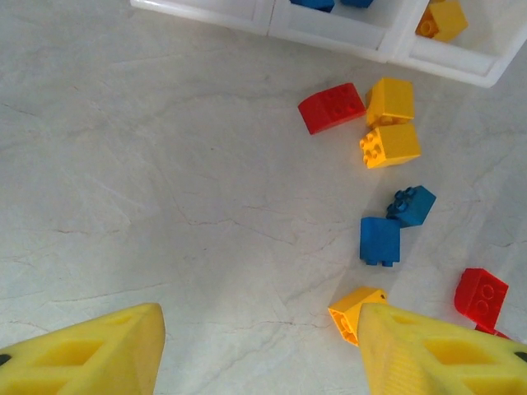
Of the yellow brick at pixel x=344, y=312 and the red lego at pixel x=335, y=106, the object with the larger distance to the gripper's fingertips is the red lego.
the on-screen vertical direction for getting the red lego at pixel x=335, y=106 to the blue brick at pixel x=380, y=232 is down
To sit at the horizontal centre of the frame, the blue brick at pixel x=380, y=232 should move left.
